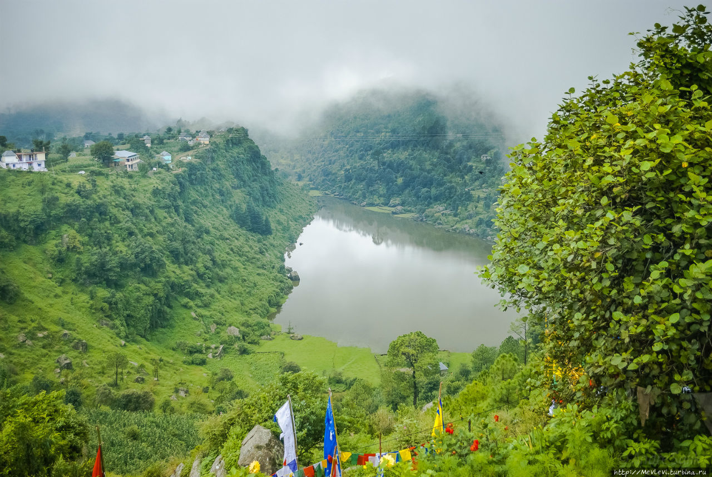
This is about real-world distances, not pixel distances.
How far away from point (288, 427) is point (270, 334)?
97.5ft

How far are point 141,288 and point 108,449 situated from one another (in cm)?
2130

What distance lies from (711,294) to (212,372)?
1240 inches

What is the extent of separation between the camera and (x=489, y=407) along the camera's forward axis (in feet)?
41.9

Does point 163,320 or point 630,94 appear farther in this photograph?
point 163,320

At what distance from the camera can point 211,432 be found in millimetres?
12492

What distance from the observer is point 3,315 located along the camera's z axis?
27047mm

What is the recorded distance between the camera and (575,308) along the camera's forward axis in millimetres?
4270

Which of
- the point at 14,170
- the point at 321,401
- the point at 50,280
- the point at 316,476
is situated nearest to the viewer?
the point at 316,476

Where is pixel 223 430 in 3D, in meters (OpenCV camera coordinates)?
(-3.74, 5.44, 12.36)

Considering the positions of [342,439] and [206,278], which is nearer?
[342,439]

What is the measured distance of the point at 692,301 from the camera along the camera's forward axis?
137 inches

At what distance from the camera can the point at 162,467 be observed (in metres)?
13.7

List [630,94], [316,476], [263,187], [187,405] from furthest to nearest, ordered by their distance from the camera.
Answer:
1. [263,187]
2. [187,405]
3. [316,476]
4. [630,94]

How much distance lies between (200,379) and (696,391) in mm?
30112

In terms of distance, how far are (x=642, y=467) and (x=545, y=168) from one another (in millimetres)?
3338

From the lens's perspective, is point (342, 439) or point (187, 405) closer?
point (342, 439)

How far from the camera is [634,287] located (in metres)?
3.76

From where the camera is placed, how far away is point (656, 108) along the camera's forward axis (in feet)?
12.8

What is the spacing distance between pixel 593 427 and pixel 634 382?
0.64 m

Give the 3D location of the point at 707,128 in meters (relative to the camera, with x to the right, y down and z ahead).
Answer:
(2.87, -0.90, 3.56)

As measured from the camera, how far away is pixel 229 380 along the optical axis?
28562 mm

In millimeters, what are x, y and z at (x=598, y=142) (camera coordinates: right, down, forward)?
(2308, -909, 4145)
